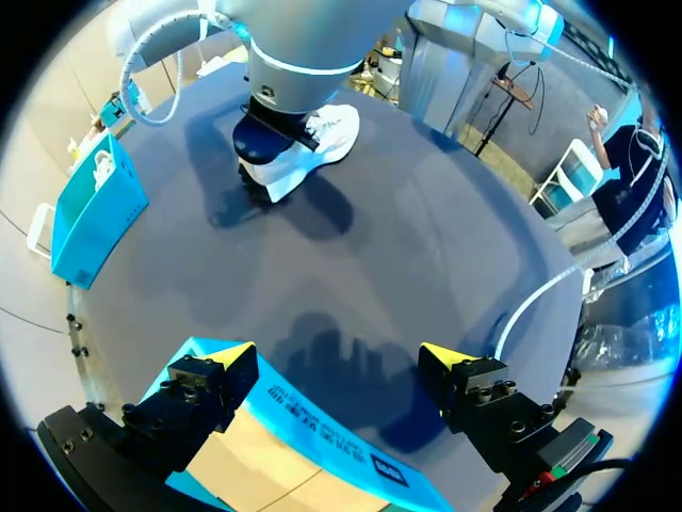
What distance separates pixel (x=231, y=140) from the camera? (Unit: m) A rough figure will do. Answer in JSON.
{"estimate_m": 0.45}
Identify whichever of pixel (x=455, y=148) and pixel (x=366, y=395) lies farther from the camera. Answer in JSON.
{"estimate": "pixel (x=455, y=148)"}
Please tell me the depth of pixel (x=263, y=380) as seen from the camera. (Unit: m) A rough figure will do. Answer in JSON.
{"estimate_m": 0.22}
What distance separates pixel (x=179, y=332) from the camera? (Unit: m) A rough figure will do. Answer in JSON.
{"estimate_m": 0.29}
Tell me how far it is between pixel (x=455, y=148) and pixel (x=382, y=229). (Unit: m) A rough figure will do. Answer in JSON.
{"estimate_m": 0.33}
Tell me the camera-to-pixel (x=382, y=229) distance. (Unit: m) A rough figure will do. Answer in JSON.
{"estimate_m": 0.37}
